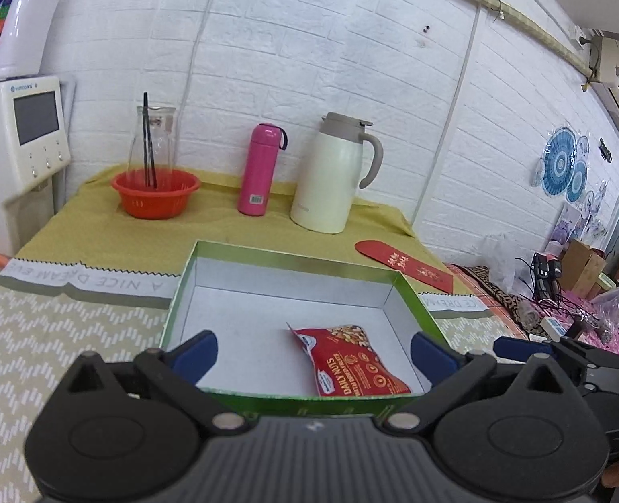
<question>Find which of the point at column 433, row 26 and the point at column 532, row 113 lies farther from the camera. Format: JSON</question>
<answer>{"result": "point at column 532, row 113"}</answer>
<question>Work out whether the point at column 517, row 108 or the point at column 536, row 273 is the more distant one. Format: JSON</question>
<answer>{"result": "point at column 536, row 273"}</answer>
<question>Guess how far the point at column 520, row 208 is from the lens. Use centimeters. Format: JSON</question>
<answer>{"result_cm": 93.8}</answer>
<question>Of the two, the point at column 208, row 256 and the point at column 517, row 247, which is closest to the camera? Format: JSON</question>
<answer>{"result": "point at column 208, row 256"}</answer>
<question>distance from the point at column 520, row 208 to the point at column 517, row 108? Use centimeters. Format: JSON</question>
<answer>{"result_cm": 39.4}</answer>
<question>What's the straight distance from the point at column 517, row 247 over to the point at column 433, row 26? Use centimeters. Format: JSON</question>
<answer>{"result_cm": 84.9}</answer>
